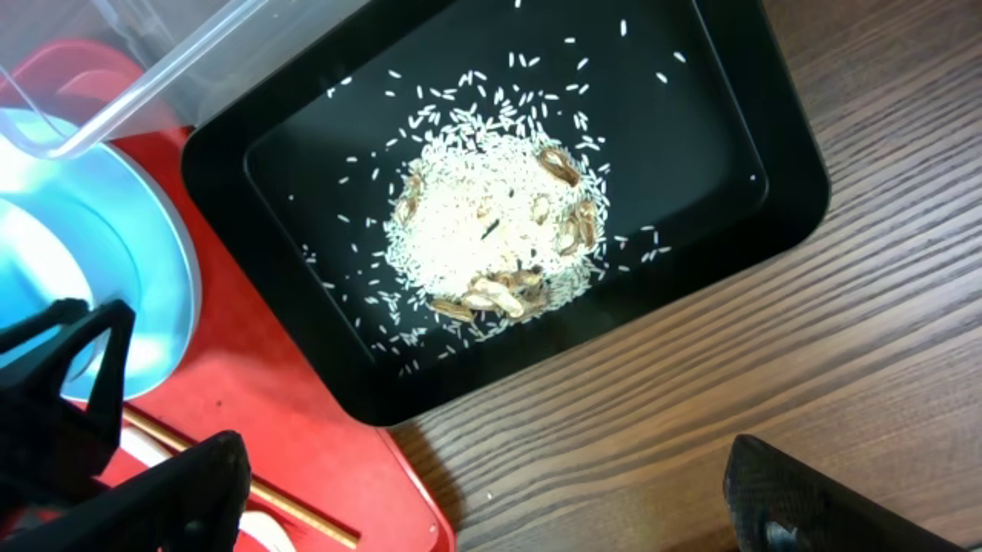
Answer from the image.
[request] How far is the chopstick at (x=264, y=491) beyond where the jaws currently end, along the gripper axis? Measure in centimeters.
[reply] The chopstick at (x=264, y=491) is 18.8 centimeters ahead.
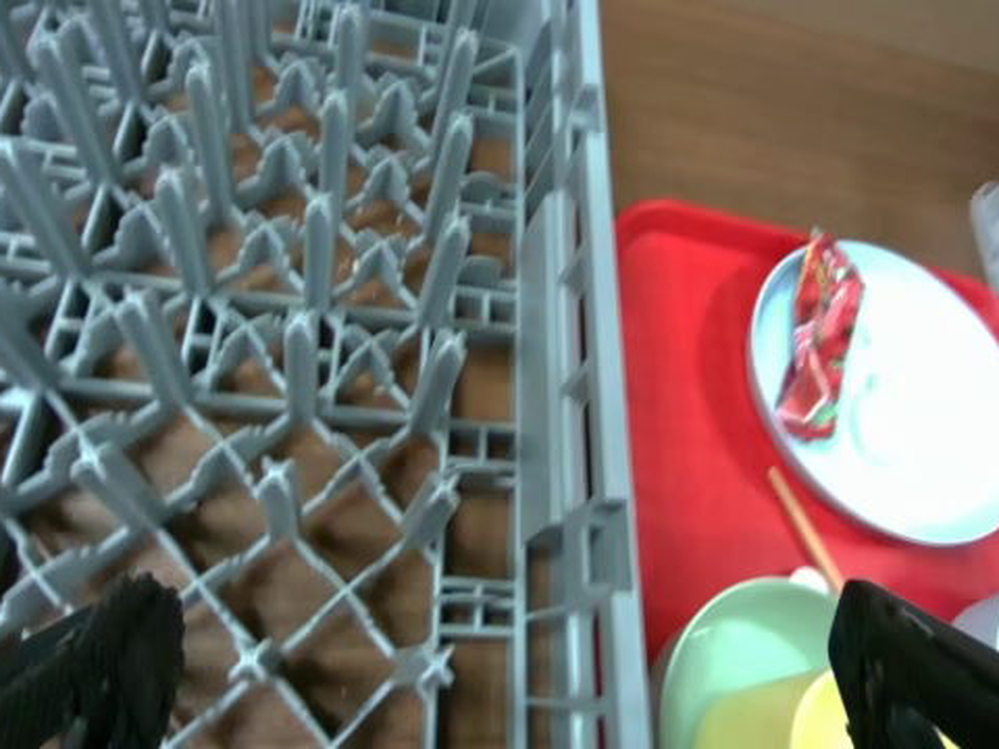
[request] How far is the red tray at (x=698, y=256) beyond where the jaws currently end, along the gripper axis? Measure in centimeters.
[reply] The red tray at (x=698, y=256) is 32.6 centimeters ahead.
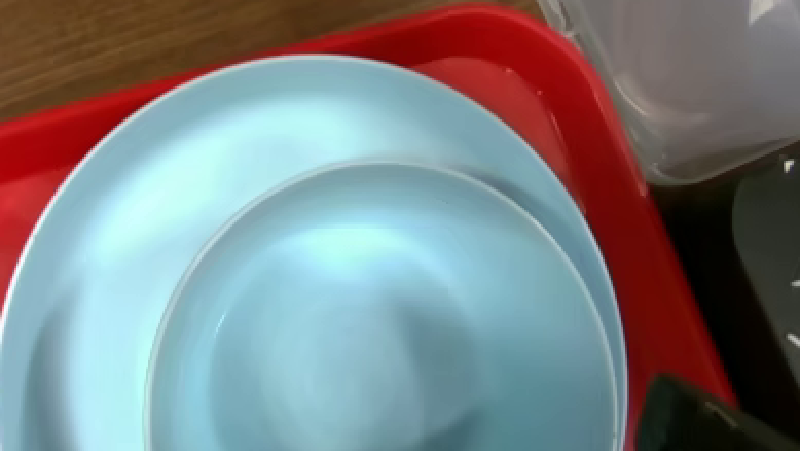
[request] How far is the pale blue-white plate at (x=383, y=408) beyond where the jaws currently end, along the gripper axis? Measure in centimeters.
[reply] The pale blue-white plate at (x=383, y=408) is 8.2 centimeters ahead.
